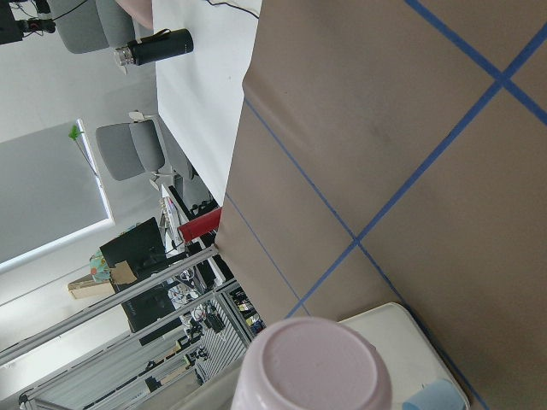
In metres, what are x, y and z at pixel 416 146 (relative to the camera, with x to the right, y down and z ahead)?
(0.194, -0.078, 0.540)

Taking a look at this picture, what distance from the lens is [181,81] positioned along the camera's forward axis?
1421 millimetres

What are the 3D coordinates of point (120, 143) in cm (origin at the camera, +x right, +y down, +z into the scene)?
(-115.5, -45.6, 297.2)

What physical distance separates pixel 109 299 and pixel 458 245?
3.928 feet

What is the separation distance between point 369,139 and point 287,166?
266 mm

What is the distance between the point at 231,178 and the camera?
113.7 centimetres

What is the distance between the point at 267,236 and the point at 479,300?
24.22 inches

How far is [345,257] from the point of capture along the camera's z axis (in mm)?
804

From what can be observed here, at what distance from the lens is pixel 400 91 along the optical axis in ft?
1.720

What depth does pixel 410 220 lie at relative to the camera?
23.95 inches

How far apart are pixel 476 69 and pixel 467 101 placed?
0.036 m

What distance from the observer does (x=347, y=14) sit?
21.38 inches

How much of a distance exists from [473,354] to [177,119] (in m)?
1.359

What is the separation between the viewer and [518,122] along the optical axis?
1.366ft

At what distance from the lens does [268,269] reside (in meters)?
1.185

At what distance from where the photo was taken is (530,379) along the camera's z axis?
0.541 metres

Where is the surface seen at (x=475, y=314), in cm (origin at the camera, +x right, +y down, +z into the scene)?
(29.4, 16.3, 57.8)

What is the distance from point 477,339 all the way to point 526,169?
11.62 inches

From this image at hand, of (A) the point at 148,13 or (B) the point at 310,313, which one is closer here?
(B) the point at 310,313

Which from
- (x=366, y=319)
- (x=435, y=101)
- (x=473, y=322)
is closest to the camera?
(x=435, y=101)

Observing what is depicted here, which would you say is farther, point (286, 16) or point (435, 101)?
point (286, 16)

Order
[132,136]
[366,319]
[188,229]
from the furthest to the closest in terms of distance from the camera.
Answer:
[132,136]
[188,229]
[366,319]
